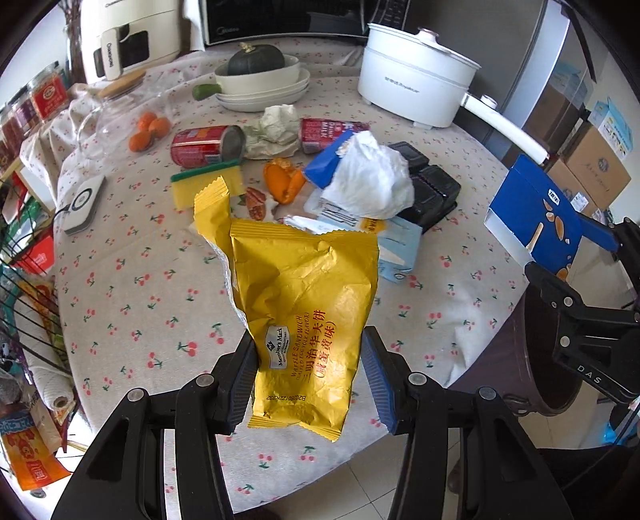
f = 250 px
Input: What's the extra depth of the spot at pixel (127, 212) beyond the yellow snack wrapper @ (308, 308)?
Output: 140 millimeters.
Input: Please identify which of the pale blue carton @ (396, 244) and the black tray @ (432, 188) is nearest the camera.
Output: The pale blue carton.
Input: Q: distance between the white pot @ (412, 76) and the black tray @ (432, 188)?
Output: 256 millimeters.
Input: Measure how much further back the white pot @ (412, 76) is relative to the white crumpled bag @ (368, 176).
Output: 122 millimeters.
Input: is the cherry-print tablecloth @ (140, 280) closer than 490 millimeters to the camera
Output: Yes.
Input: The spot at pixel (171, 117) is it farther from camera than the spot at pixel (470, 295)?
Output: Yes.
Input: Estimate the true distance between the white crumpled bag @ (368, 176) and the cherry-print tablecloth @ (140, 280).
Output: 233 millimeters.
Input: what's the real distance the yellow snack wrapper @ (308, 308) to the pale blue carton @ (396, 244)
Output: 135 millimeters.
